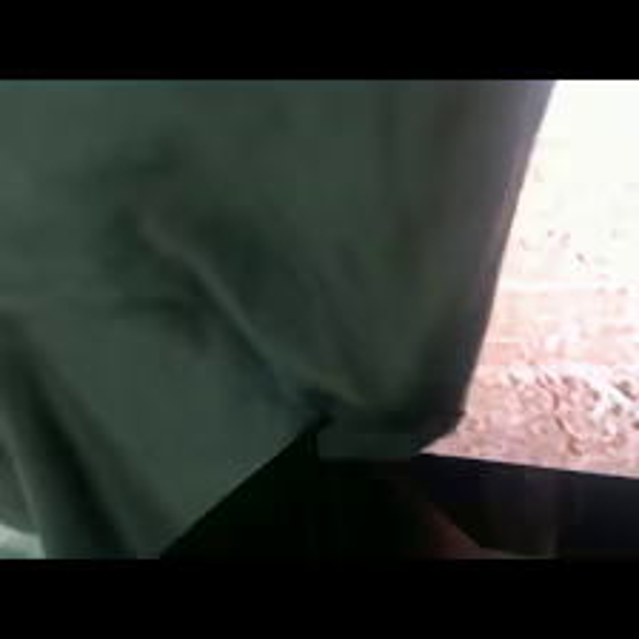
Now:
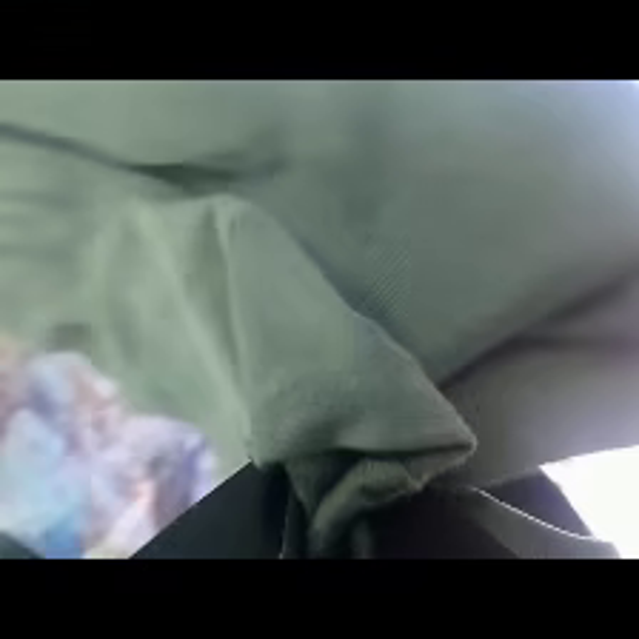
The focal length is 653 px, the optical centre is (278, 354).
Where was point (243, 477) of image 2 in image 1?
on the gripper
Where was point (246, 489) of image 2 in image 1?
on the gripper
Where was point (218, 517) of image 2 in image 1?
on the gripper
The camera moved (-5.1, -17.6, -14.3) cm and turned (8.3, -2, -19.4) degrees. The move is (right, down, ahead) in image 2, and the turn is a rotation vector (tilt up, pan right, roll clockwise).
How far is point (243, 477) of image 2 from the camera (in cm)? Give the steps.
In image 1: it moves with the camera, so can't triangulate
Depth by eye ≈ 13.3 cm
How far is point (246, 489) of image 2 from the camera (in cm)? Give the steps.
In image 1: it moves with the camera, so can't triangulate
Depth by eye ≈ 12.6 cm
